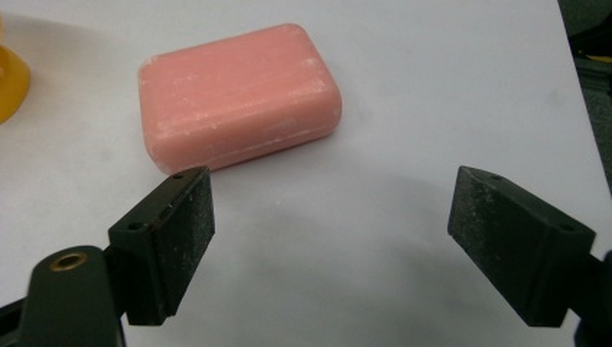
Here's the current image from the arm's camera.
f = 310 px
* **camera range to the point at 309,294:** 4 inches
* **depth at the soap:** 5 inches
